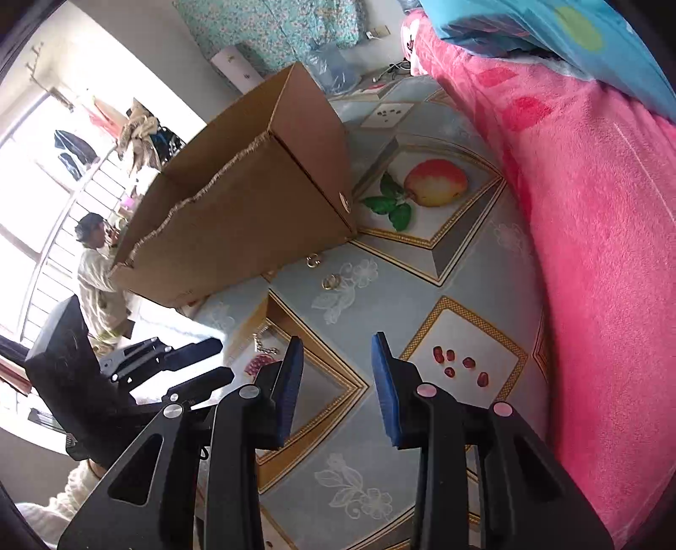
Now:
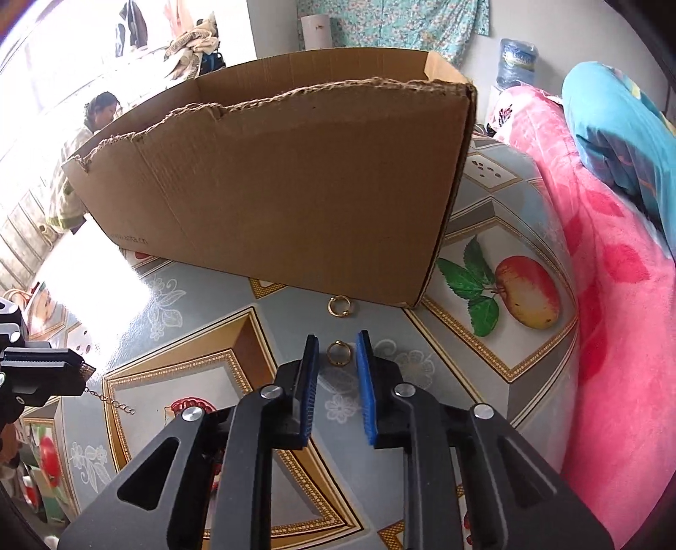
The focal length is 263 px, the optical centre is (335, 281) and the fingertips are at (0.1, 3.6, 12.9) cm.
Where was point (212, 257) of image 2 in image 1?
[235, 277]
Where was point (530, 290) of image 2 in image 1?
[434, 181]
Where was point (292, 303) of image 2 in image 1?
[289, 273]
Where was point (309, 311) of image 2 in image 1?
[299, 272]
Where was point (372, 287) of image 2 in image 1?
[320, 238]
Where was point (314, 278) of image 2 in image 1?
[293, 254]
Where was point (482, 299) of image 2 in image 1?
[397, 207]
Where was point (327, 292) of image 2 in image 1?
[304, 256]
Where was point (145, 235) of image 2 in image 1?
[190, 286]
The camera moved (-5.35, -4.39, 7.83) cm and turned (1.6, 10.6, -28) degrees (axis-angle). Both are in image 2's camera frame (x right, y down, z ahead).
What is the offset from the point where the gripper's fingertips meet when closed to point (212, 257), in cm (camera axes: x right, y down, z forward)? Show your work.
In image 1: (235, 277)
Lens distortion: too large to triangulate
Depth ≈ 15.4 cm
Right of the camera ≈ -7.8 cm
Down from the camera ≈ -1.5 cm
From the fingertips = (right, down, depth) − fingertips = (-7.8, -1.5, 15.4) − (0.1, 3.6, 12.9) = (-7.9, -5.1, 2.5) cm
If I closed now, would that point be between the fingertips? no
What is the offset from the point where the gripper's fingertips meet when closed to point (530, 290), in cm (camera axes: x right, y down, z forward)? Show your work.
In image 1: (434, 181)
Lens distortion: too large to triangulate
Depth ≈ 14.0 cm
Right of the camera ≈ 13.1 cm
Down from the camera ≈ 0.6 cm
From the fingertips = (right, down, depth) − fingertips = (13.1, 0.6, 14.0) − (0.1, 3.6, 12.9) = (13.0, -3.0, 1.1) cm
If I closed now, would that point be between the fingertips? no
